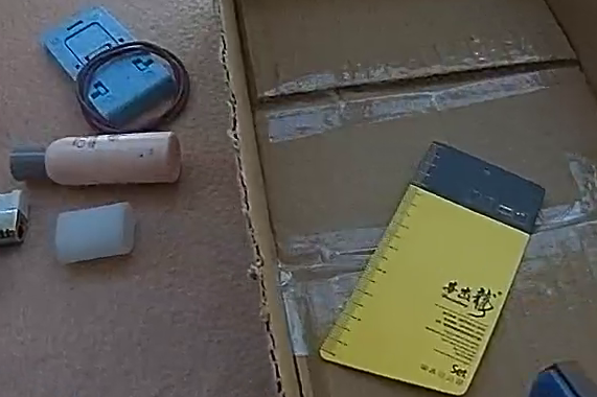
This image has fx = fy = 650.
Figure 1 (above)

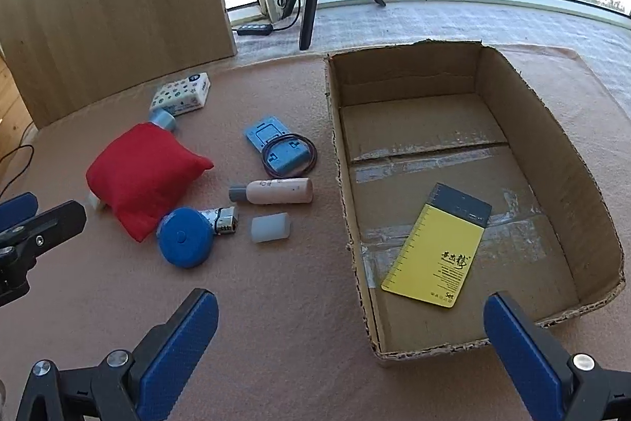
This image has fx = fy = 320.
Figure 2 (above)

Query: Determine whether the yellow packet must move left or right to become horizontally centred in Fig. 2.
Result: left
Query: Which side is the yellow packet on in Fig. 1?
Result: right
